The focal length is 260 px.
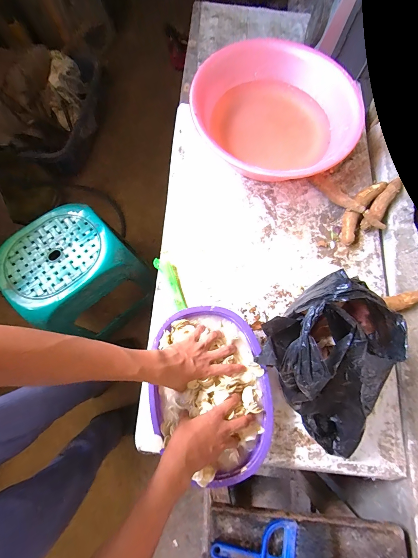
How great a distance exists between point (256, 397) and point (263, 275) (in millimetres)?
274

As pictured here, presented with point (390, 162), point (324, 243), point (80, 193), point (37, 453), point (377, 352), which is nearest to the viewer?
point (377, 352)

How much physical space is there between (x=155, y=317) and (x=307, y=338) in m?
0.379

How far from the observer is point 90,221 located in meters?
0.738

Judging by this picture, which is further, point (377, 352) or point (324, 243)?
point (324, 243)

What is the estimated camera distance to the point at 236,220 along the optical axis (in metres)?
0.677

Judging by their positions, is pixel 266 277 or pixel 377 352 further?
pixel 266 277

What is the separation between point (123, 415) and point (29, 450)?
35.4cm

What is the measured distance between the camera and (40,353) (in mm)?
300

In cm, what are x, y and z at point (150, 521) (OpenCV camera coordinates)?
(-7.1, 29.5, 31.7)

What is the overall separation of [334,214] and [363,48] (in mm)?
500

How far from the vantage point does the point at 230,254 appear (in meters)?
0.643

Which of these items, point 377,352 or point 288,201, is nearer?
point 377,352

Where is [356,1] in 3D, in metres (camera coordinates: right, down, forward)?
(0.372, -0.696, 0.655)

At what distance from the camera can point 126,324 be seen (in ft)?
3.167

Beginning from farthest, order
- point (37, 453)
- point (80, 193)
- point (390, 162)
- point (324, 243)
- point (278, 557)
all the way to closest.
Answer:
point (80, 193), point (37, 453), point (390, 162), point (324, 243), point (278, 557)

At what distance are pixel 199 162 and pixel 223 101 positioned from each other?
17.9cm

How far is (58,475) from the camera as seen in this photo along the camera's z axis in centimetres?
62.7

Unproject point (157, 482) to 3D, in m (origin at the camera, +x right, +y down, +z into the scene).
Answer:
(-0.067, 0.267, 0.342)

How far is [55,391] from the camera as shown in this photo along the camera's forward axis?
62.2 cm

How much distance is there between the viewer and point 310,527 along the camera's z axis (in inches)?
18.30

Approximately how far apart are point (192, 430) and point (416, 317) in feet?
1.842

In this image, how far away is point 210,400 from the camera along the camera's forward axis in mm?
471
